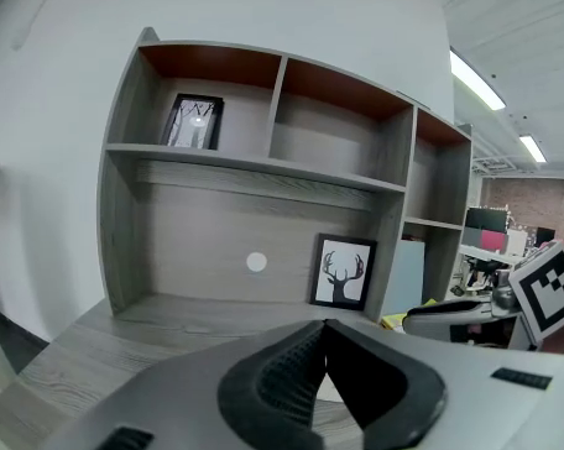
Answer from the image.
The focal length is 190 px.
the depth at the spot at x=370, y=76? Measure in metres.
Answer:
About 0.418 metres.
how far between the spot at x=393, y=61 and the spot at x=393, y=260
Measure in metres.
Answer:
About 0.627 metres.
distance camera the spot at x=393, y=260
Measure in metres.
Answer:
About 0.368 metres.
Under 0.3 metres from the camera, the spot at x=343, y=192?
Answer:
Nope.
